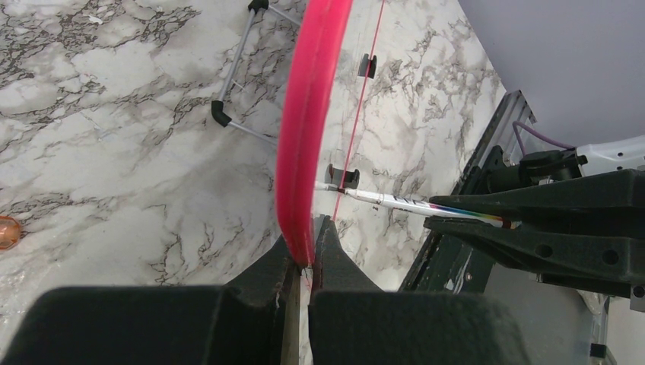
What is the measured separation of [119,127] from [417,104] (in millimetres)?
405

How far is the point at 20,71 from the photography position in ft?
0.744

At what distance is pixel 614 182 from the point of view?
181 millimetres

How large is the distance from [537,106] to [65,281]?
88.4cm

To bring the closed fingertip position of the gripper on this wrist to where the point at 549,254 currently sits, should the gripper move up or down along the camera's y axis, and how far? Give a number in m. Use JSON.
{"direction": "down", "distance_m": 0.022}

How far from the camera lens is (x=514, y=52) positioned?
2.319 feet

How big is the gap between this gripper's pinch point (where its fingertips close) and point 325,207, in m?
0.213

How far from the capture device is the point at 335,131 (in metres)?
0.393

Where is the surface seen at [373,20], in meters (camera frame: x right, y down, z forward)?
(0.071, -0.244, 0.484)

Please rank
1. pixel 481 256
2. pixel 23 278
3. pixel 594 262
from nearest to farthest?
pixel 594 262 → pixel 23 278 → pixel 481 256

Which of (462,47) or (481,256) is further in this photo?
(462,47)

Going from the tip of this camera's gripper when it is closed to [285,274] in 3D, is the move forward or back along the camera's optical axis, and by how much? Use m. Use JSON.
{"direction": "back", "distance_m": 0.062}

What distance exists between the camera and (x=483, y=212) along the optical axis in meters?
0.243

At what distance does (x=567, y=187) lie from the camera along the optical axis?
7.86 inches

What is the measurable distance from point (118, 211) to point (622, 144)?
0.585 m

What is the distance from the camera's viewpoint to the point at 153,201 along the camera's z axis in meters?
0.260

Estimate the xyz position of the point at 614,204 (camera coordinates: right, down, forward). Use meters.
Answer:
(0.157, 0.010, 0.177)

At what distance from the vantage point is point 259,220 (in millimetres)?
312

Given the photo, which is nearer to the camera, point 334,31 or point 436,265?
point 334,31

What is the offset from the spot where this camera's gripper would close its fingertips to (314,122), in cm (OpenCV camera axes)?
(0.5, -3.3, -7.8)

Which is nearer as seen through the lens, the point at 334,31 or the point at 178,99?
the point at 334,31

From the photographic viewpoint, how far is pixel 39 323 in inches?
1.25

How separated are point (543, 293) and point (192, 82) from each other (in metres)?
0.705

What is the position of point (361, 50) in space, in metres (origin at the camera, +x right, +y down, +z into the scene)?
(0.049, -0.186, 0.451)

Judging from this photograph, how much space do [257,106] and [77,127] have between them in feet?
0.500

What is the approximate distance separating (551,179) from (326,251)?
50.7 cm

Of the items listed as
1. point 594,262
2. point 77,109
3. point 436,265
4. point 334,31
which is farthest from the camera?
point 436,265
